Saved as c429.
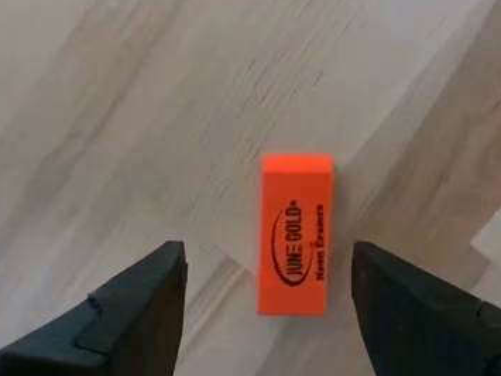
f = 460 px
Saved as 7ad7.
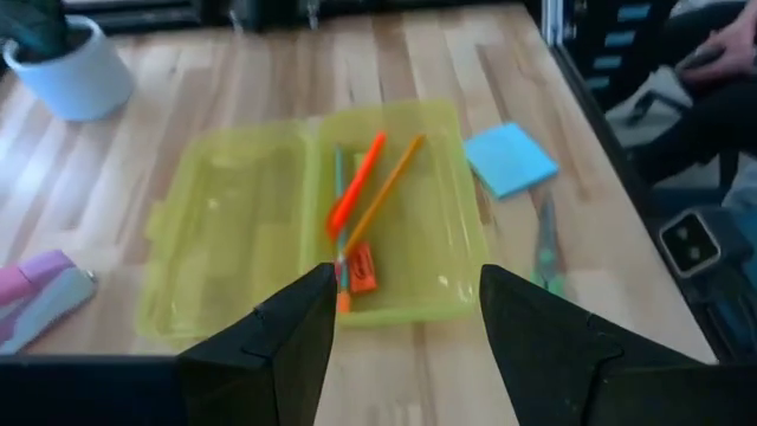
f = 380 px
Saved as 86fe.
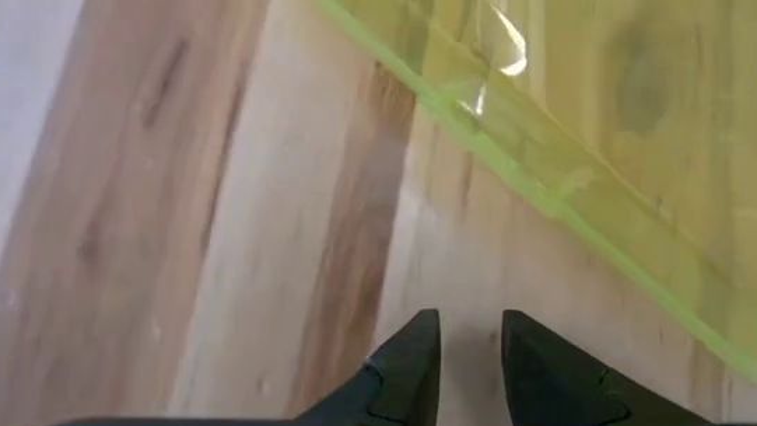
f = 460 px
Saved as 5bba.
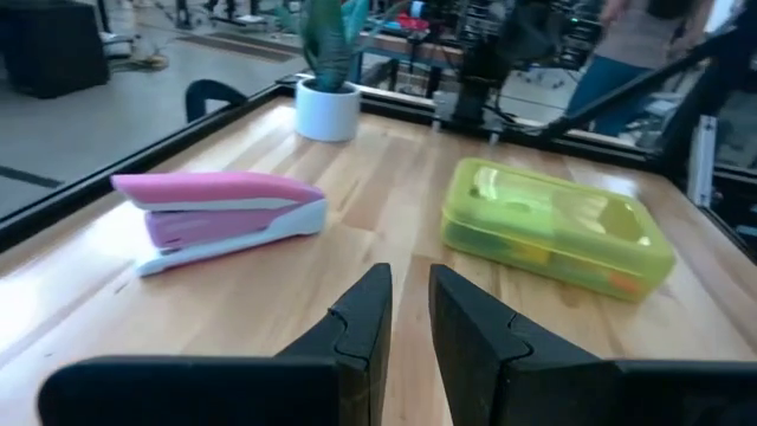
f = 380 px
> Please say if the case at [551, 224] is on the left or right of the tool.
right
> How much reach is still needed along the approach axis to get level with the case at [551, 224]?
23.8 centimeters
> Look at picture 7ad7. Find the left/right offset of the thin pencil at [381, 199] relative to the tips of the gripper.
1.1 centimeters to the left
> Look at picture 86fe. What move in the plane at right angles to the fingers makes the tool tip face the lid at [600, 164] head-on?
3.6 centimeters to the right; 3.5 centimeters up
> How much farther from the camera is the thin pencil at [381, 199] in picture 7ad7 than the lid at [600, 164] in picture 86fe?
23.3 centimeters
